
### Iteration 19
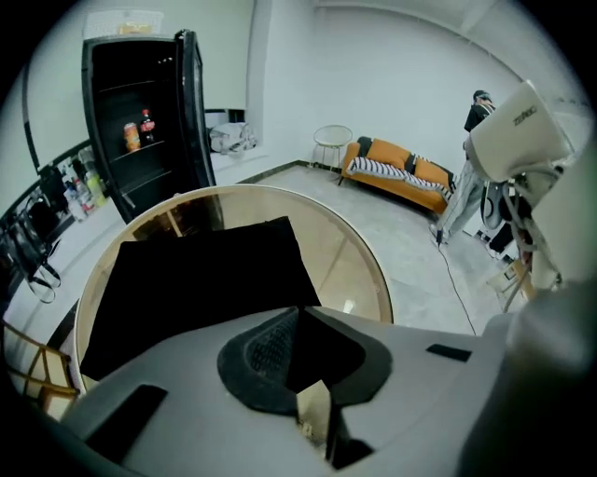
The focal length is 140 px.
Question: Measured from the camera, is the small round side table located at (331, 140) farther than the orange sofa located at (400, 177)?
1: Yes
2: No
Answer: 1


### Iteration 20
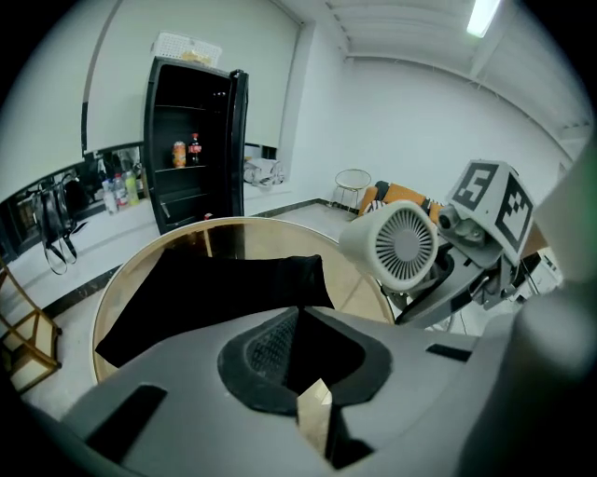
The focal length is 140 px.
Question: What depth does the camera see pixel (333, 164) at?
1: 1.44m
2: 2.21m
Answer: 2

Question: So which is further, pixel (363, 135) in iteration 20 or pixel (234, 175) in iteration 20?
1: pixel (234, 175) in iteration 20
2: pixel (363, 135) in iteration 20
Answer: 2

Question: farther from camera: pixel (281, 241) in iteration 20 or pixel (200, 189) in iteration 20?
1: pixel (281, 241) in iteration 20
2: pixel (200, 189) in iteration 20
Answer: 2

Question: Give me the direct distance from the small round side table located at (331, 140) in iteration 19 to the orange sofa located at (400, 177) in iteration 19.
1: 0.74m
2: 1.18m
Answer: 2

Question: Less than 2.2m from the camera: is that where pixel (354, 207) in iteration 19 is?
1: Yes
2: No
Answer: 1

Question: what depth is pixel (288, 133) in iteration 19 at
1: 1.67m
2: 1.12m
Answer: 1

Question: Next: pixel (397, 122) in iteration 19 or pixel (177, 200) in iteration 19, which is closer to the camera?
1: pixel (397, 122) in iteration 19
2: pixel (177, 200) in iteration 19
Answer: 2

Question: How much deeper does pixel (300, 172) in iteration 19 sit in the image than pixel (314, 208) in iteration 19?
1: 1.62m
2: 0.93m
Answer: 1

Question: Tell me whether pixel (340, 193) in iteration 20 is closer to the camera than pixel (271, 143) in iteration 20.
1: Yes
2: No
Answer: 2

